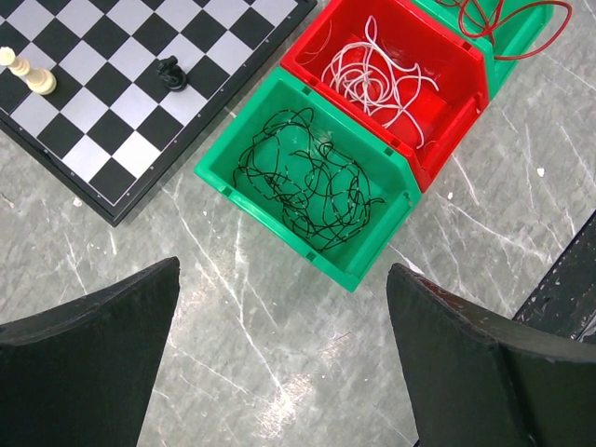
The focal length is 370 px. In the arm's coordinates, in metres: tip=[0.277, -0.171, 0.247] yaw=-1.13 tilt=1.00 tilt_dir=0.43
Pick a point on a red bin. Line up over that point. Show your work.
Red bin: pixel (413, 37)
Spot straight below the gripper: (287, 269)
Error right in the picture ~ 0.117 m
Error up in the picture ~ 0.222 m
Picture right, in the arm's axes = (cos(yaw), sin(yaw)) = (cos(-1.13), sin(-1.13)) = (0.427, -0.904)
Picture up, in the arm's axes = (-sin(yaw), cos(yaw)) = (0.904, 0.427)
Move = error right * picture right + error up * picture up = 0.117 * (0.427, -0.904) + 0.222 * (0.904, 0.427) = (0.251, -0.011) m
Goal = tip + move = (0.277, -0.171) + (0.251, -0.011) = (0.528, -0.182) m
Length of the move = sqrt(0.251**2 + (-0.011)**2) = 0.251 m
Lined up before moving (within 0.02 m)? 0.251 >= 0.02, so no
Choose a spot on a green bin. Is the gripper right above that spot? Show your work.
Green bin: pixel (346, 263)
Spot straight below the gripper: (287, 269)
Error right in the picture ~ 0.056 m
Error up in the picture ~ 0.007 m
Picture right, in the arm's axes = (cos(yaw), sin(yaw)) = (cos(-1.13), sin(-1.13)) = (0.427, -0.904)
Picture up, in the arm's axes = (-sin(yaw), cos(yaw)) = (0.904, 0.427)
Move = error right * picture right + error up * picture up = 0.056 * (0.427, -0.904) + 0.007 * (0.904, 0.427) = (0.030, -0.048) m
Goal = tip + move = (0.277, -0.171) + (0.030, -0.048) = (0.307, -0.219) m
Length of the move = sqrt(0.030**2 + (-0.048)**2) = 0.057 m
Lined up (within 0.02 m)? 0.057 >= 0.02, so no
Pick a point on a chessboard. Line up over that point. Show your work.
Chessboard: pixel (110, 129)
Spot straight below the gripper: (287, 269)
Error right in the picture ~ -0.181 m
Error up in the picture ~ 0.136 m
Picture right, in the arm's axes = (cos(yaw), sin(yaw)) = (cos(-1.13), sin(-1.13)) = (0.427, -0.904)
Picture up, in the arm's axes = (-sin(yaw), cos(yaw)) = (0.904, 0.427)
Move = error right * picture right + error up * picture up = -0.181 * (0.427, -0.904) + 0.136 * (0.904, 0.427) = (0.046, 0.222) m
Goal = tip + move = (0.277, -0.171) + (0.046, 0.222) = (0.323, 0.051) m
Length of the move = sqrt(0.046**2 + 0.222**2) = 0.227 m
Lined up before moving (within 0.02 m)? 0.227 >= 0.02, so no
